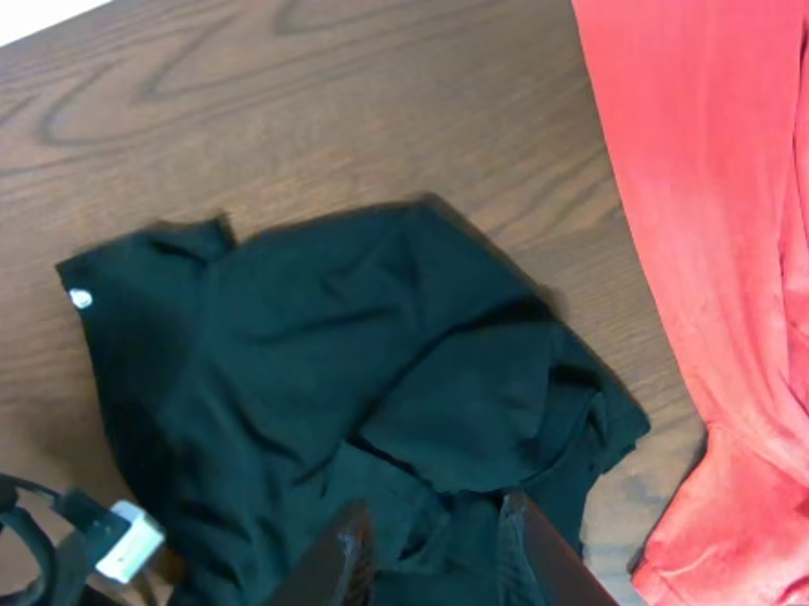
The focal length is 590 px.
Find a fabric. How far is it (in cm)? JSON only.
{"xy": [336, 364], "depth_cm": 46.1}
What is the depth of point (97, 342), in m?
0.490
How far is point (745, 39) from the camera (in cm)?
43.4
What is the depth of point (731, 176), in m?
0.421
